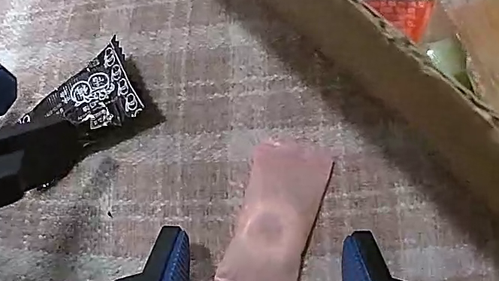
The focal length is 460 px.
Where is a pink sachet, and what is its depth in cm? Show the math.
Position in the image: (288, 176)
Opposite edges: (238, 217), (308, 238)
Span in pixels = sqrt((308 - 238)^2 + (238 - 217)^2) = 73 px
Physical span ≈ 2.0 cm
Depth = focal length * physical span / span in pixels = 460 * 2.0 / 73 = 12.6 cm
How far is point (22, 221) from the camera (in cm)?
13.7
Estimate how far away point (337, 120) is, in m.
0.136
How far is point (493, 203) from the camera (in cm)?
10.5
